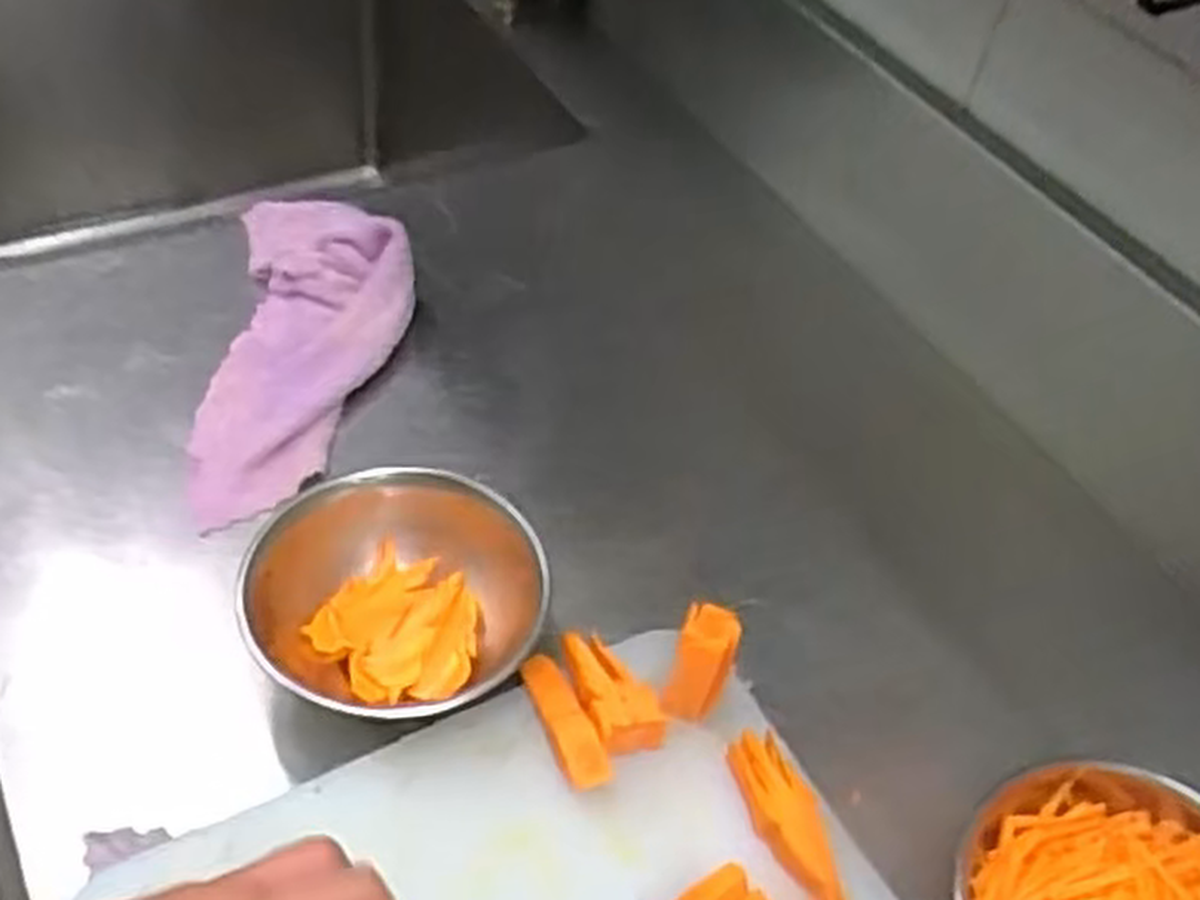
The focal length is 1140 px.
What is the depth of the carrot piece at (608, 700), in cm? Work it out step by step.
Edges: (577, 633), (641, 750)
Real size: about 6.7 cm
Size in the image = sqrt((641 - 577)^2 + (750 - 633)^2) = 133 px
Depth = focal length * real size / size in the image = 1140 * 6.7 / 133 = 57.4 cm
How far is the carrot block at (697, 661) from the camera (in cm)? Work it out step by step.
Edges: (719, 604), (685, 720)
Real size: about 6.0 cm
Size in the image = sqrt((719 - 685)^2 + (720 - 604)^2) = 121 px
Depth = focal length * real size / size in the image = 1140 * 6.0 / 121 = 56.5 cm
